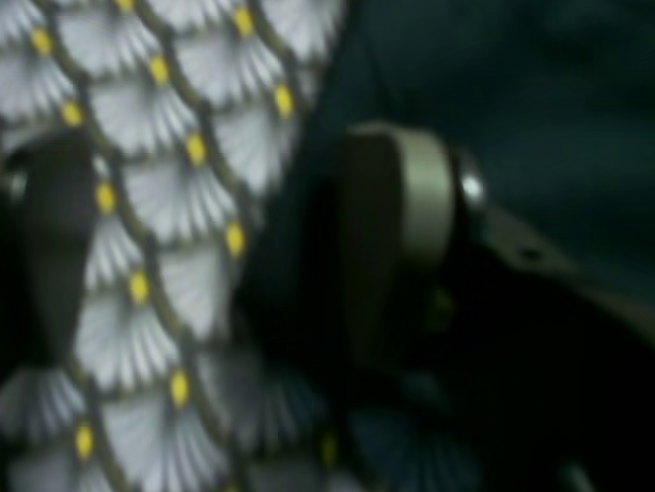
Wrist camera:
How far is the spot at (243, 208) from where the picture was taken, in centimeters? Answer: 15.5 cm
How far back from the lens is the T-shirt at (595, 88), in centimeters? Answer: 16.5 cm
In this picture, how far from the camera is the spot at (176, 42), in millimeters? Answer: 163 mm
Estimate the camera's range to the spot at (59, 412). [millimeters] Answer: 144 mm
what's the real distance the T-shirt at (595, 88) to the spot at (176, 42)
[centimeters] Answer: 11.5 cm
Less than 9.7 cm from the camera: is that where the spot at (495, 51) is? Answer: No
